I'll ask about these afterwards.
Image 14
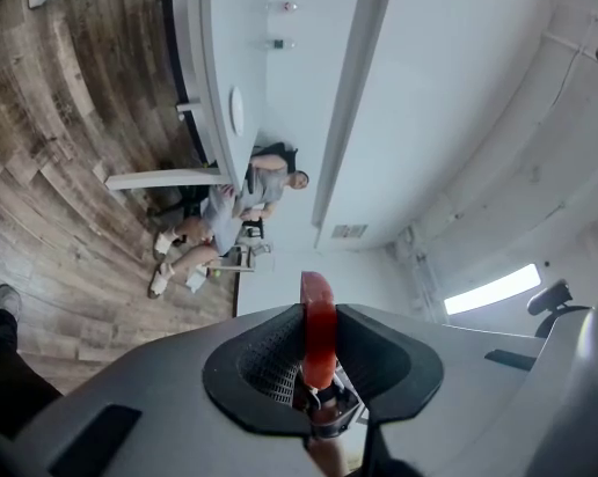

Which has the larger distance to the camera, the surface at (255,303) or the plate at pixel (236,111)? surface at (255,303)
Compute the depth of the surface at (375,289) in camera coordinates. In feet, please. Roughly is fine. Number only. 10
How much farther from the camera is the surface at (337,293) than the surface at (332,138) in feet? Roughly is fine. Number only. 4
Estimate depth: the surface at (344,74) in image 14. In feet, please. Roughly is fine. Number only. 3
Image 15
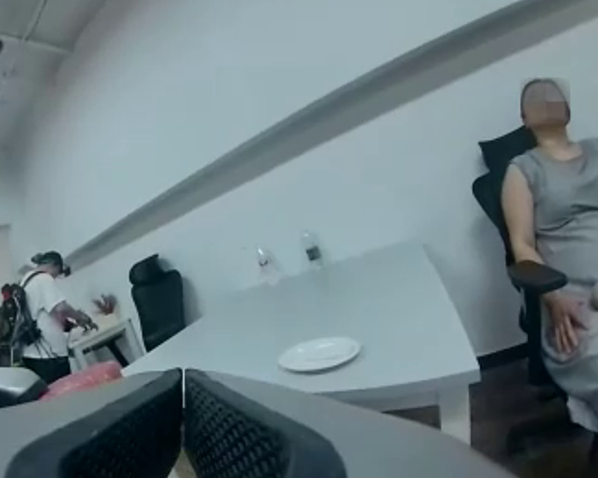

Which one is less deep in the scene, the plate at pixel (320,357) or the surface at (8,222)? plate at pixel (320,357)
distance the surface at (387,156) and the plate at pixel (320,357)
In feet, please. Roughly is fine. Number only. 3
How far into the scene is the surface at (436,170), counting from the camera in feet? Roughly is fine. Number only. 4
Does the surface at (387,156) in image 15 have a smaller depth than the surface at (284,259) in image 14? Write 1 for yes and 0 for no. 1
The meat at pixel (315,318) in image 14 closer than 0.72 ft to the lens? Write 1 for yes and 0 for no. 1
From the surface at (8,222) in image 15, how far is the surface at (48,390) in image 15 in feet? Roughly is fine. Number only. 11
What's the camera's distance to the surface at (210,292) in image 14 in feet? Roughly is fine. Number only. 6
